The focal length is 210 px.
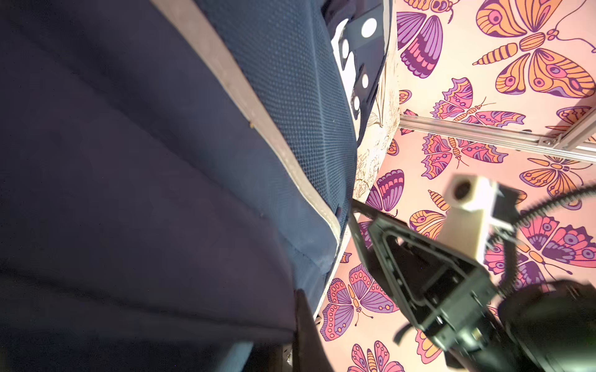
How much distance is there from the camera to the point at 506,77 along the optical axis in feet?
1.584

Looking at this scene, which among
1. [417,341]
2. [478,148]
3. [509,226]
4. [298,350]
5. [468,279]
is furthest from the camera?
[478,148]

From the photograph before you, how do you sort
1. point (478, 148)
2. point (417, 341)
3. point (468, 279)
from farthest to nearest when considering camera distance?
point (478, 148) > point (417, 341) > point (468, 279)

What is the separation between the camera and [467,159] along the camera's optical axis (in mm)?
658

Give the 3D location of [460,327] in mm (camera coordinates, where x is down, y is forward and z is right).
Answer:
(103, 156, 129)

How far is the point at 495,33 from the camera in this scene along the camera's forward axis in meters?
0.420

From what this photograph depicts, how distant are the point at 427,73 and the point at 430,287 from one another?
0.604 metres

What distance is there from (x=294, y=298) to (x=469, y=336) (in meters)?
0.176

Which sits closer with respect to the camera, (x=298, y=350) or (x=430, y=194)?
(x=298, y=350)

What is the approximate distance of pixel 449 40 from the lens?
471 millimetres

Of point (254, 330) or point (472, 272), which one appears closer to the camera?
point (254, 330)

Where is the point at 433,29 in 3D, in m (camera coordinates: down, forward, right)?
(-0.319, 0.465, 0.324)

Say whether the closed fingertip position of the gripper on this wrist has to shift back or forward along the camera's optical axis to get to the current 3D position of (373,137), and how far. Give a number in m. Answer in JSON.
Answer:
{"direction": "forward", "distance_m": 0.462}

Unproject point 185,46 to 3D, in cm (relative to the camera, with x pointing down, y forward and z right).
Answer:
(-3.1, 5.0, -2.5)

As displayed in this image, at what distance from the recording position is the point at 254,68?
0.211ft

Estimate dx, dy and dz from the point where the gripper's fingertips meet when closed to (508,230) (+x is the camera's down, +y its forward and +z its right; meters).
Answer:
(-0.011, 0.088, 0.194)

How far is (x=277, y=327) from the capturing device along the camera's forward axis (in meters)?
0.070

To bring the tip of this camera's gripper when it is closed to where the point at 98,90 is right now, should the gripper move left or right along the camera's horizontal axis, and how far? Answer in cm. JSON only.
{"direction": "left", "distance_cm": 4.3}

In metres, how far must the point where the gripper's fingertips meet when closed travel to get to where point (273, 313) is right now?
0.021

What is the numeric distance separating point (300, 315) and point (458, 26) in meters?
0.617

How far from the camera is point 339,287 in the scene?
2.327 feet

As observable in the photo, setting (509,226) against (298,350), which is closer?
(298,350)

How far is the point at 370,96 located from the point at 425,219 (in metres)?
0.578

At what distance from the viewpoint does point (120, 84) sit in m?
0.047

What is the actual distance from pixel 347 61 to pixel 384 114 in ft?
1.539

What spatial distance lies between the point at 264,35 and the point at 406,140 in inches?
32.94

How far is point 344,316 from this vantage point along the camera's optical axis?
2.214 ft
